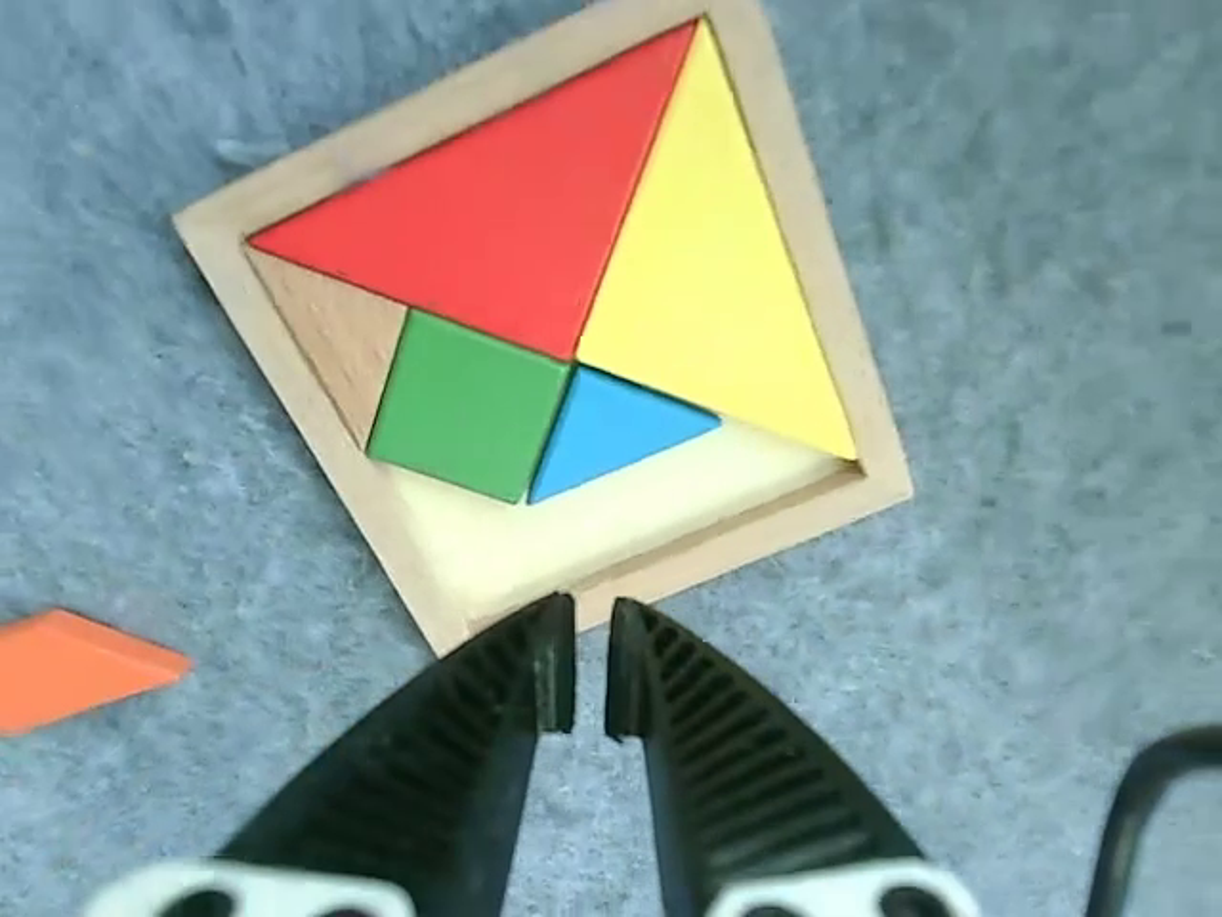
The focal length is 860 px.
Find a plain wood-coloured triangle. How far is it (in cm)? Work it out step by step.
Pixel: (335, 335)
Opposite edges: (303, 352), (390, 301)
Span in pixels = sqrt((390 - 303)**2 + (352 - 301)**2) = 101 px
Actual span ~ 2.1 cm
Distance = focal length * actual span / span in pixels = 860 * 2.1 / 101 = 17.9 cm
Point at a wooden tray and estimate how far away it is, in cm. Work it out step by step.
Pixel: (800, 251)
Opposite edges: (300, 434), (828, 221)
Span in pixels = sqrt((828 - 300)**2 + (434 - 221)**2) = 569 px
Actual span ~ 11.5 cm
Distance = focal length * actual span / span in pixels = 860 * 11.5 / 569 = 17.4 cm
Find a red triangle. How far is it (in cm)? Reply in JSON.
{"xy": [499, 213], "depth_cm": 16.1}
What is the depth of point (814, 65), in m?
0.160
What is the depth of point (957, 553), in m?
0.203
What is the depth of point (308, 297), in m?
0.168
